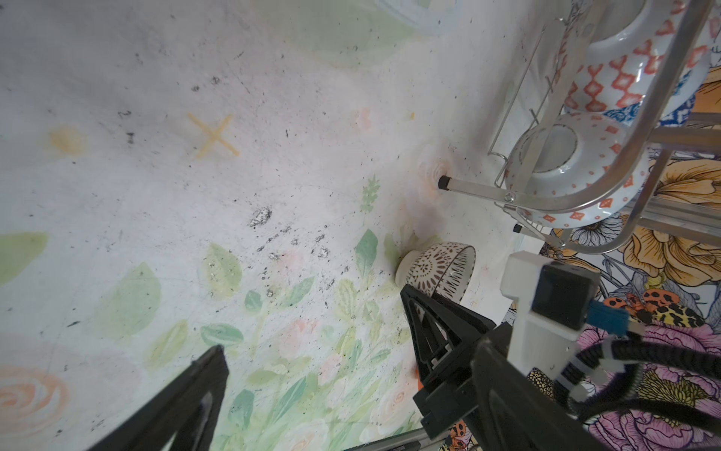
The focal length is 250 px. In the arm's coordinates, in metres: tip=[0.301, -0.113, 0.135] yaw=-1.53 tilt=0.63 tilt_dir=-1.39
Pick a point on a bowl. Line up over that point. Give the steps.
Bowl: pixel (587, 138)
Spot straight below the gripper: (248, 236)
Error right in the picture ≈ 0.275 m
Error up in the picture ≈ 0.059 m
Picture right, in the arm's axes = (cos(yaw), sin(yaw)) = (cos(-1.53), sin(-1.53)) = (0.041, -0.999)
Picture up, in the arm's axes = (-sin(yaw), cos(yaw)) = (0.999, 0.041)
Move = error right × picture right + error up × picture up = 0.275 × (0.041, -0.999) + 0.059 × (0.999, 0.041) = (0.070, -0.272) m
Target = tip + move = (0.301, -0.113) + (0.070, -0.272) = (0.371, -0.385) m
Distance to move = √(0.070² + (-0.272)²) = 0.281 m
Lined up before the move (within 0.02 m)? 0.281 ≥ 0.02, so no
